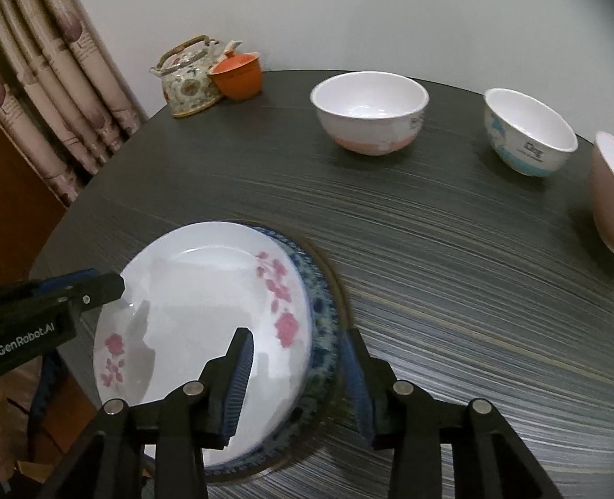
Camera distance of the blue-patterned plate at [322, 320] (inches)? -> Looks like 5.7 inches.
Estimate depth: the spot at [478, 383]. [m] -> Around 0.124 meters.
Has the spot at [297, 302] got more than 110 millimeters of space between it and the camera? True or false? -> true
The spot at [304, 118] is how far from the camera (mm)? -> Somewhere near 308 millimeters.
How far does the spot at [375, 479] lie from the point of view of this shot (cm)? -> The spot at [375, 479] sits about 10.6 centimeters away.
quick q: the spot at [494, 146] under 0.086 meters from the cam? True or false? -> false
